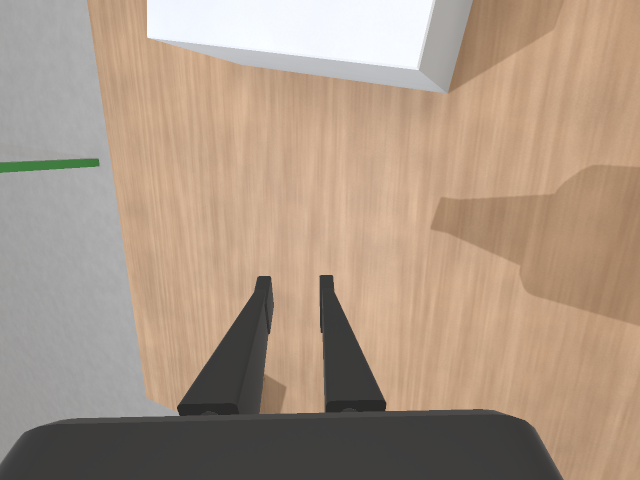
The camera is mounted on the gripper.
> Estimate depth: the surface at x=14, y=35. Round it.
Estimated at 168 centimetres.
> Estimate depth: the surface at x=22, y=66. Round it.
Estimated at 171 centimetres.
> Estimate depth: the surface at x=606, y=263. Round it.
Estimated at 19 centimetres.
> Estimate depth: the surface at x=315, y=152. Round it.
Estimated at 25 centimetres.
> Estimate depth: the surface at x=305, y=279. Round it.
Estimated at 28 centimetres.
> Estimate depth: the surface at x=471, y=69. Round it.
Estimated at 20 centimetres.
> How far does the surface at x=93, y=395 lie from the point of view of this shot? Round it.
Roughly 221 centimetres.
